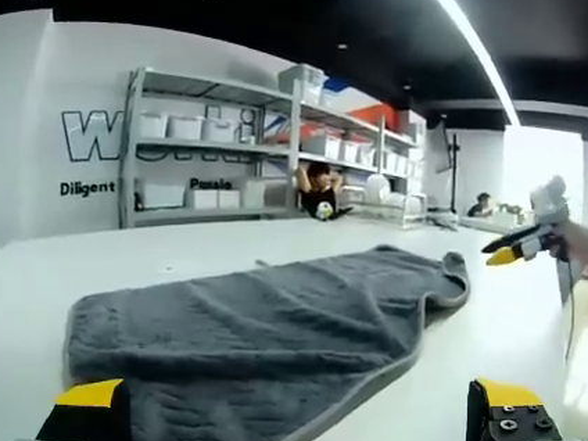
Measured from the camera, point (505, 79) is 132.4 inches away.
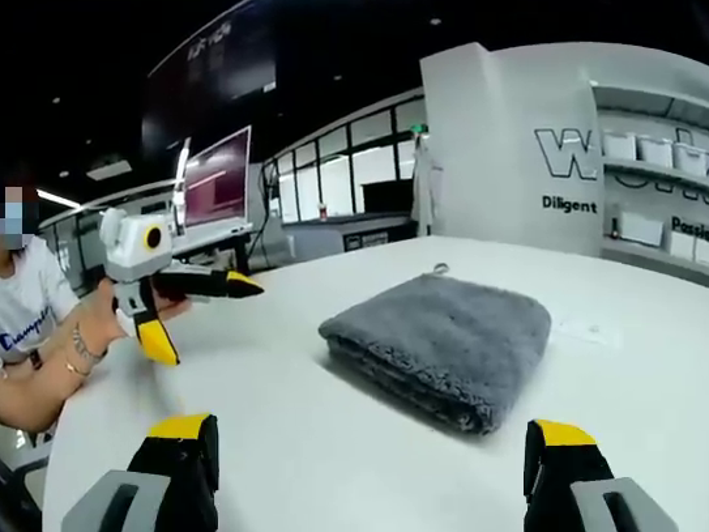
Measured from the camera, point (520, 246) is 32.4 inches away.
